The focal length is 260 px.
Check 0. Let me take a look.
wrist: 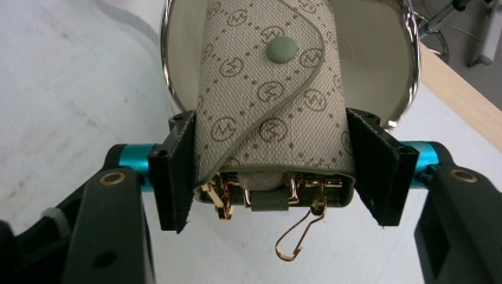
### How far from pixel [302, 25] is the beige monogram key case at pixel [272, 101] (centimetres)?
Best guess: 3.6 centimetres.

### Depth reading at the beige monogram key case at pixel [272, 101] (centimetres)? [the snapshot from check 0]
That's 9.1 centimetres.

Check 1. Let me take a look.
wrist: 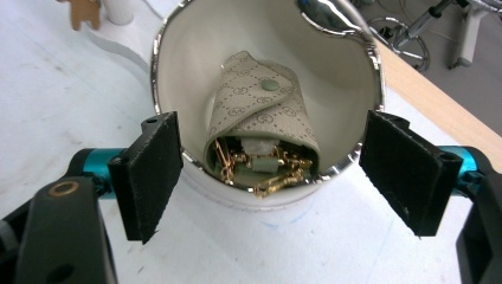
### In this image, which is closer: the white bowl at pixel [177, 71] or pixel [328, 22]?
Looks like pixel [328, 22].

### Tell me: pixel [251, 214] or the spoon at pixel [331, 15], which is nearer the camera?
The spoon at pixel [331, 15].

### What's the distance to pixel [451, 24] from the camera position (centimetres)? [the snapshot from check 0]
Close to 124.9 centimetres.

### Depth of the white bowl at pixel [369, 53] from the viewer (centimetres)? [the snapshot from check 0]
12.8 centimetres.

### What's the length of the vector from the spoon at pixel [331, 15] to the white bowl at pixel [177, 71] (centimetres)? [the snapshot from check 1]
Around 9.1 centimetres, point to point.

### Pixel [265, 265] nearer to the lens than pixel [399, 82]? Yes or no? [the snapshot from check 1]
Yes.

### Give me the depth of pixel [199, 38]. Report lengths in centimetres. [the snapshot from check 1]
About 16.2 centimetres.

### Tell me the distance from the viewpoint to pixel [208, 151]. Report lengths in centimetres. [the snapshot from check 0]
9.0 centimetres.

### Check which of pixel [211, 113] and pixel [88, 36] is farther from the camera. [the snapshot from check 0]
pixel [88, 36]

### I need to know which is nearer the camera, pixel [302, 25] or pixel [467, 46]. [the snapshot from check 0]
Going with pixel [302, 25].

